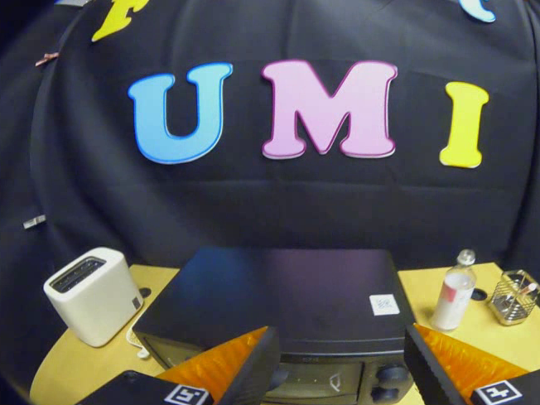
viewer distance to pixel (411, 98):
25.2 inches.
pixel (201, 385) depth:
3.2 inches.
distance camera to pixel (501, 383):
1.7 inches.
